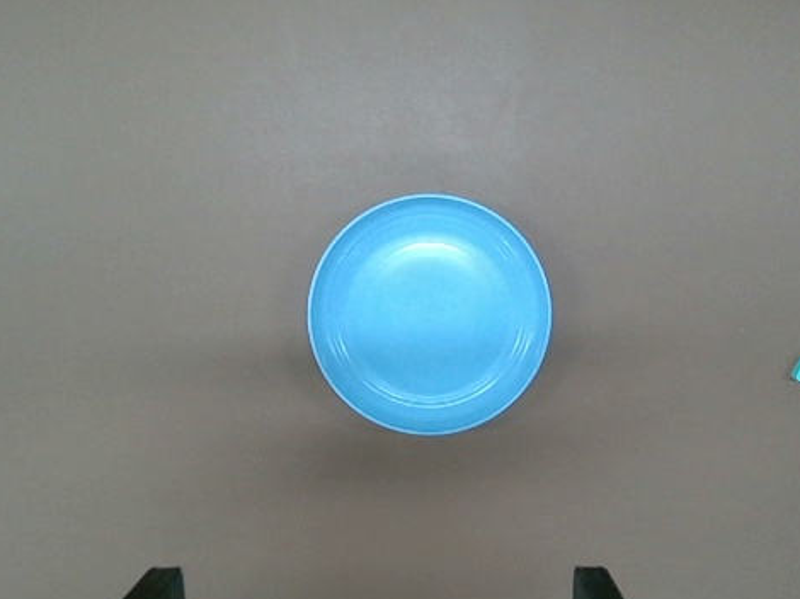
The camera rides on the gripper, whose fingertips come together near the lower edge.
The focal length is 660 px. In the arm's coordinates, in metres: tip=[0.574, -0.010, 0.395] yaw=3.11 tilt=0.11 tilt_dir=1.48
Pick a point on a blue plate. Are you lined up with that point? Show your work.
Blue plate: at (429, 308)
Going straight down, the gripper lands at: (412, 313)
Error right in the picture ≈ 0.015 m
Error up in the picture ≈ 0.003 m
Picture right, in the arm's axes = (cos(yaw), sin(yaw)) = (cos(3.11), sin(3.11)) = (-1.000, 0.032)
Picture up, in the arm's axes = (-sin(yaw), cos(yaw)) = (-0.032, -1.000)
Move = error right × picture right + error up × picture up = 0.015 × (-1.000, 0.032) + 0.003 × (-0.032, -1.000) = (-0.015, -0.003) m
Target = tip + move = (0.574, -0.010) + (-0.015, -0.003) = (0.559, -0.013) m
Distance to move = √((-0.015)² + (-0.003)²) = 0.015 m
Lined up (within 0.02 m)? 0.015 < 0.02, so yes
